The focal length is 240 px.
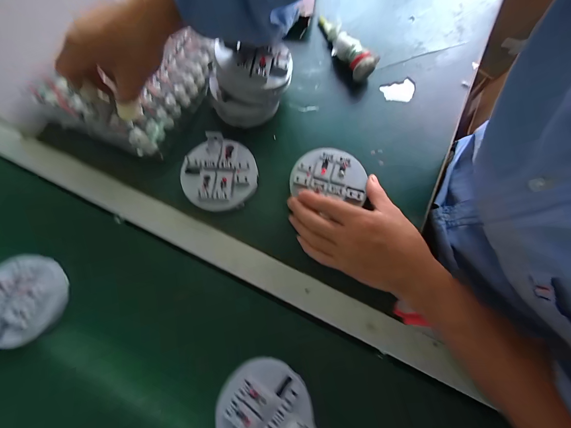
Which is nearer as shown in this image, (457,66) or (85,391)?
(457,66)

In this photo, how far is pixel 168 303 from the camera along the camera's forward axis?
572 mm

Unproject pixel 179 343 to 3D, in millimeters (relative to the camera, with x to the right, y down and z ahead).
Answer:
(-230, 279, 521)

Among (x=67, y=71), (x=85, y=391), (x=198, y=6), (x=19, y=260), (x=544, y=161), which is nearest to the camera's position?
(x=544, y=161)

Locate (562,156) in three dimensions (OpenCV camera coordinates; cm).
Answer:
(18.0, -3.7, 15.7)

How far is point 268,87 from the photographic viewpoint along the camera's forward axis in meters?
0.32

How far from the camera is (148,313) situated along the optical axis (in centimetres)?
55.3

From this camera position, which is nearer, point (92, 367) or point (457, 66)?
point (457, 66)

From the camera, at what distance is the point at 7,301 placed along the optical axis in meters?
0.30

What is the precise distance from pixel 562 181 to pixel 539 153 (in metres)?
0.03

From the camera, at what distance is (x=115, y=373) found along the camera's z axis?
0.47 metres

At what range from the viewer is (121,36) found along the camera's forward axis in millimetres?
251

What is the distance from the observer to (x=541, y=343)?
0.736 ft

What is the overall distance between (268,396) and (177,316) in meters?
0.38

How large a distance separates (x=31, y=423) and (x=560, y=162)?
2.456ft

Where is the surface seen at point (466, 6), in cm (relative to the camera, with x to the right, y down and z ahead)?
(31.7, -36.3, 42.2)

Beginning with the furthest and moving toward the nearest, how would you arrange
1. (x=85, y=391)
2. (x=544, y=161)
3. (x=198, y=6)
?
(x=85, y=391), (x=198, y=6), (x=544, y=161)

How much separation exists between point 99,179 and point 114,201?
41mm

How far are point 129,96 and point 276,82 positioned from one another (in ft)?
0.61

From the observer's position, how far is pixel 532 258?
0.605 feet

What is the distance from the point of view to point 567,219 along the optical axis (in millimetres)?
157

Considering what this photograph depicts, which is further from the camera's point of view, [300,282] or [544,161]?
[300,282]

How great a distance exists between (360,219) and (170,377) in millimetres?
483
